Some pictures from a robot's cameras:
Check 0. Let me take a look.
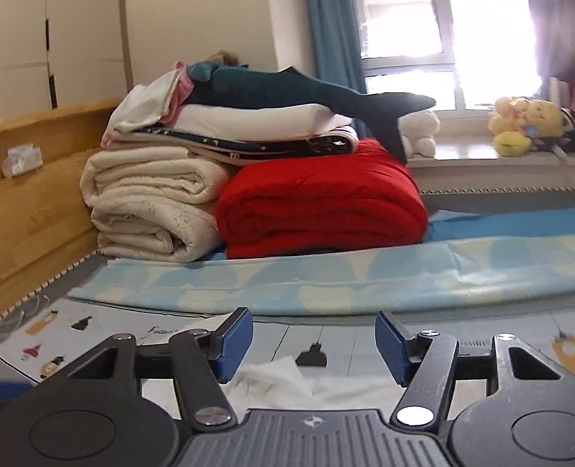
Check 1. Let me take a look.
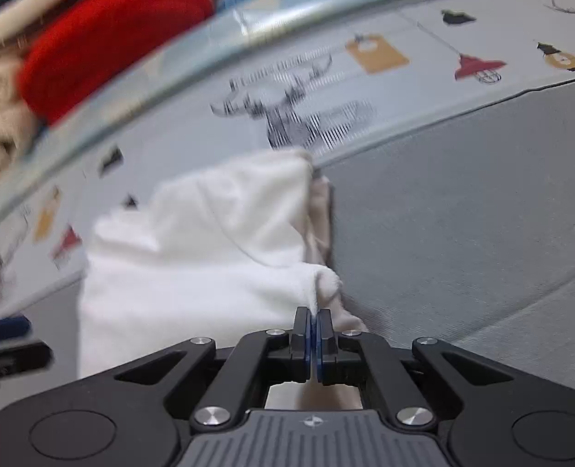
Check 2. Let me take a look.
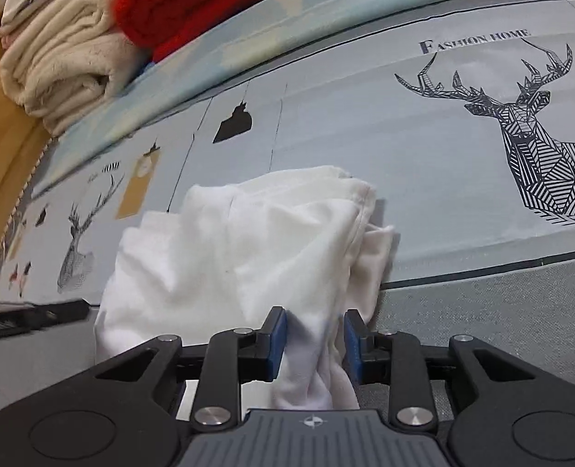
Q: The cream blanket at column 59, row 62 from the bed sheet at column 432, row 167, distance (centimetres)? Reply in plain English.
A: I'd say 99.0 centimetres.
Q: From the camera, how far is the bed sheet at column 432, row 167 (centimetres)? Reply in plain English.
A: Its depth is about 24.0 centimetres.
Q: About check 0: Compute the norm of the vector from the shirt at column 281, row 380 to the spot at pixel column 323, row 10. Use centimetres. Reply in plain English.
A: 190.7 centimetres
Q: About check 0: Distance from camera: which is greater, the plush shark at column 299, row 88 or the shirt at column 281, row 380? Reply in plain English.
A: The plush shark sits farther back.
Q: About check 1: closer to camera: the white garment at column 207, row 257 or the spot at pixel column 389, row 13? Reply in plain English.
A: Should be the white garment at column 207, row 257.
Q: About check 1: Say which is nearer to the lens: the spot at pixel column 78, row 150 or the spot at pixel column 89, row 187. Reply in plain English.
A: I'd say the spot at pixel column 89, row 187.
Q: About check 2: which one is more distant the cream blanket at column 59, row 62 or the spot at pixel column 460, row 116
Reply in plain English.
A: I'd go with the cream blanket at column 59, row 62.
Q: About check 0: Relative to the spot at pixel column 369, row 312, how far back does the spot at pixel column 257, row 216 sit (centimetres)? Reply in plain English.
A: It's 29.8 centimetres farther away.
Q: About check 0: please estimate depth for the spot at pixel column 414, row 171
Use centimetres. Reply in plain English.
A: Its depth is about 129.6 centimetres.
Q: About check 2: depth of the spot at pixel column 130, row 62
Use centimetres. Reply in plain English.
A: The depth is 75.3 centimetres.
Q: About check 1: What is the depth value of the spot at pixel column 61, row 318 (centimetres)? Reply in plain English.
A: About 36.1 centimetres from the camera.
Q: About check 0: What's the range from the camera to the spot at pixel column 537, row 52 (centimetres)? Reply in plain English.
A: About 131.9 centimetres from the camera.
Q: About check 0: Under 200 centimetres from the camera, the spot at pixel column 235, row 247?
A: yep
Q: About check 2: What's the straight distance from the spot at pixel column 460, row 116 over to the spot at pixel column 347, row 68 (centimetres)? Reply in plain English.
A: I'd say 16.1 centimetres.
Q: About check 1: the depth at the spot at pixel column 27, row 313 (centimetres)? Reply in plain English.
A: Depth: 40.4 centimetres.
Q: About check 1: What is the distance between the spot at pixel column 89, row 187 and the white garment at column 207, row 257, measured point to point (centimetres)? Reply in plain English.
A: It's about 41.6 centimetres.
